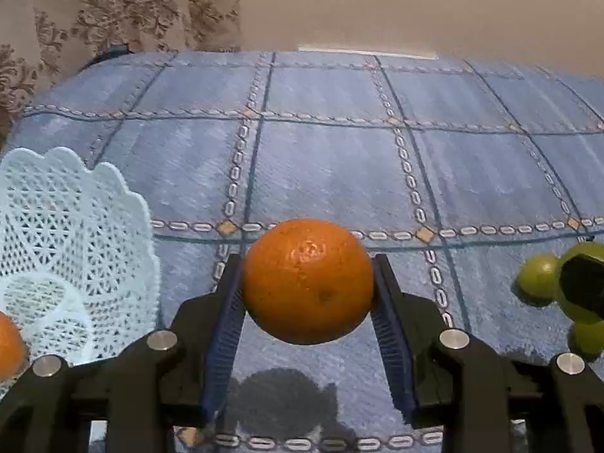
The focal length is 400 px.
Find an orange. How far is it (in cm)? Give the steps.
Pixel: (307, 280)
Opposite edges: (243, 281), (373, 281)
Size in pixels = 373 - 243 = 130 px
True size ≈ 3.5 cm
Depth = focal length · true size / size in pixels = 400 · 3.5 / 130 = 10.8 cm
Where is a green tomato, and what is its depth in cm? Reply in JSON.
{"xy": [538, 275], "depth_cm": 19.6}
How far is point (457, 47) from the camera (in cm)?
106.2
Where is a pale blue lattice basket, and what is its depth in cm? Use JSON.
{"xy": [47, 240], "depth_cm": 20.8}
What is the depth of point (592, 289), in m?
0.11
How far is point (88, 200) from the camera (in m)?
0.20
